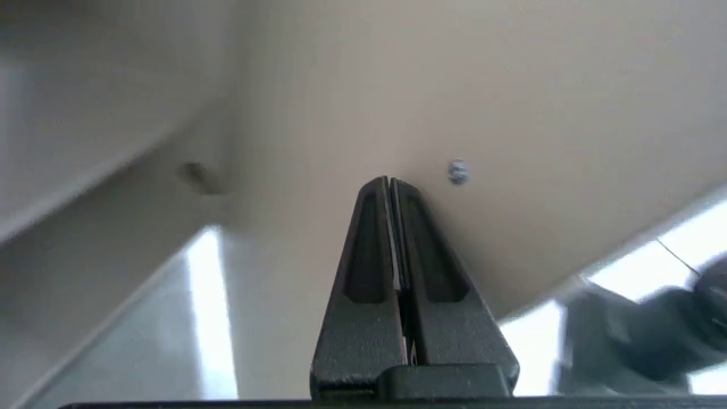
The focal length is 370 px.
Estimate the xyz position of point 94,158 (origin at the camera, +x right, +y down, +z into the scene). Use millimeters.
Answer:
(-230, -44, 315)

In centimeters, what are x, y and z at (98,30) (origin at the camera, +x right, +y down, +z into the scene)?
(-28.3, -19.4, 39.3)

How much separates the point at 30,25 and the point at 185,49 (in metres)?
0.140

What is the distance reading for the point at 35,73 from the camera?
1.100 feet

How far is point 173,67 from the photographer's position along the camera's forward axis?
0.413 meters

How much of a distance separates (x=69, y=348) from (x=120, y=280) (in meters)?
0.094

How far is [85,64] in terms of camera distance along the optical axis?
1.195ft

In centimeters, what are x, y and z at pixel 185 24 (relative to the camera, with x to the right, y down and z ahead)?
(-18.4, -19.6, 38.5)

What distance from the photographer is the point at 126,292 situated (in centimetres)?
49.6

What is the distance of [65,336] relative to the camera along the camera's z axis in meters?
0.443

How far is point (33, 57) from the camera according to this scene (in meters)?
0.343

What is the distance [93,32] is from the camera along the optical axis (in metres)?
0.389

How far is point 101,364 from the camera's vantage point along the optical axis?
53.7 centimetres

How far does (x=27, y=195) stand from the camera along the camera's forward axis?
27.5cm
